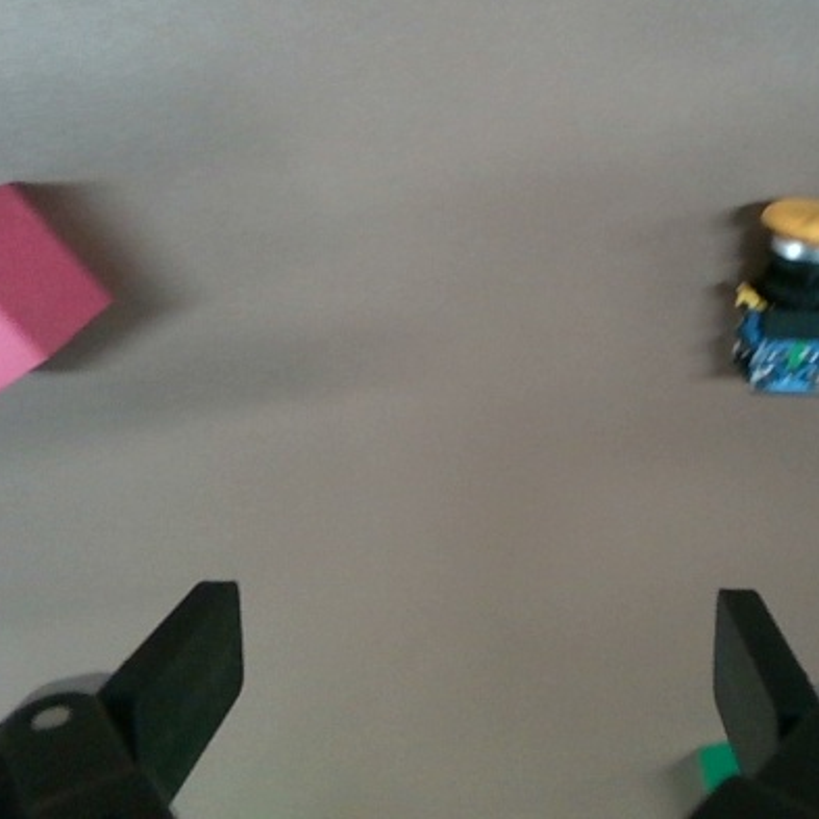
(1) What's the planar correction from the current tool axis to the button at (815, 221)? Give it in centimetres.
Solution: right by 12.0 cm; up by 9.0 cm
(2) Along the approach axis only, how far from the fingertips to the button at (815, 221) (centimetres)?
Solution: 15.5 cm
